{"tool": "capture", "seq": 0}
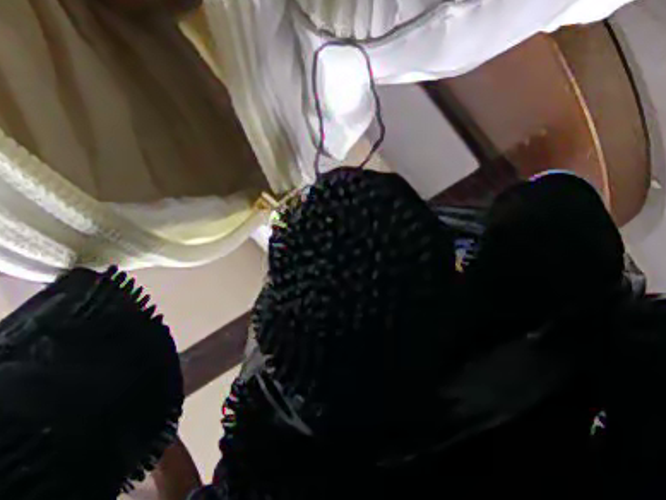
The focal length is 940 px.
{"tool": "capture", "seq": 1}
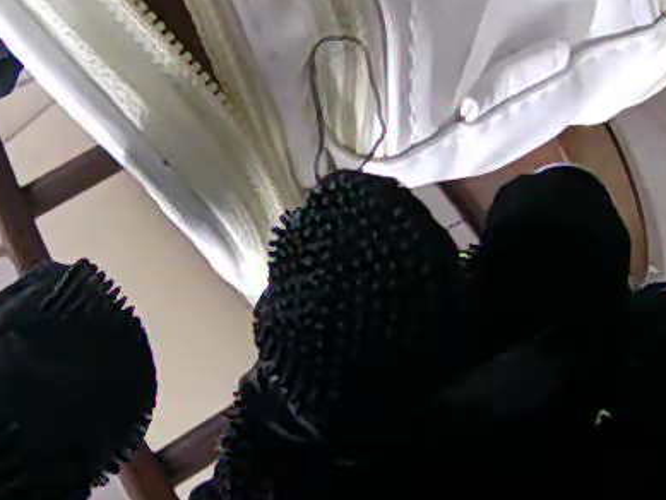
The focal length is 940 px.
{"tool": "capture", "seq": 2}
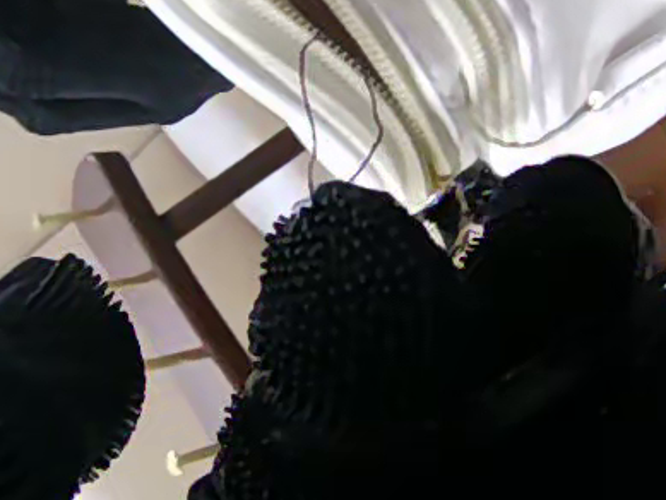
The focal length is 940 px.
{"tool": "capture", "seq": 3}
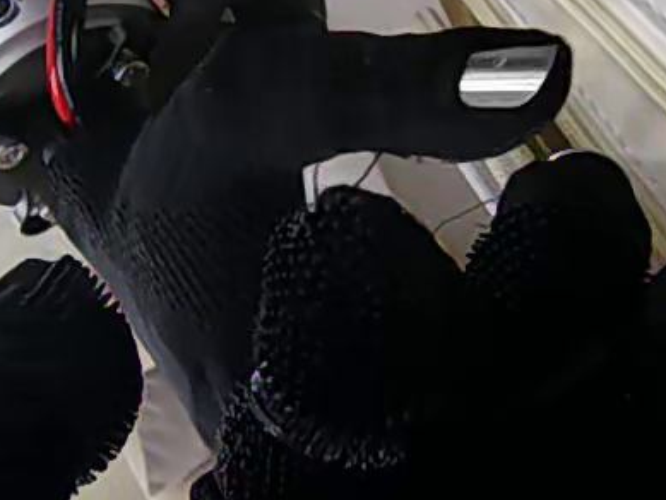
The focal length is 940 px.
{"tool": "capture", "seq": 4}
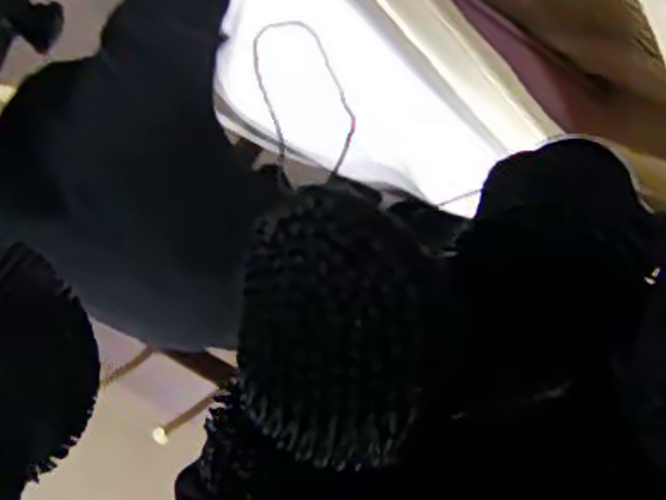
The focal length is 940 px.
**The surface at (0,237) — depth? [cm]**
25.6 cm

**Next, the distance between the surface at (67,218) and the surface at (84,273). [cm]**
1.8 cm

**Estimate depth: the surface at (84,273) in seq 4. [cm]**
26.2 cm

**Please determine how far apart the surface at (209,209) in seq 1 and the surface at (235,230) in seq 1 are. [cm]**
0.4 cm

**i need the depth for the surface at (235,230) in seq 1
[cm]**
12.3 cm

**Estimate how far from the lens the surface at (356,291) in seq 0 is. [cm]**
10.0 cm

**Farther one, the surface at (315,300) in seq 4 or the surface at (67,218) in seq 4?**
the surface at (67,218) in seq 4

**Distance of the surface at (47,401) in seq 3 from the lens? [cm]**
10.4 cm

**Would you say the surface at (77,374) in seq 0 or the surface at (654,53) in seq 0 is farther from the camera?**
the surface at (654,53) in seq 0

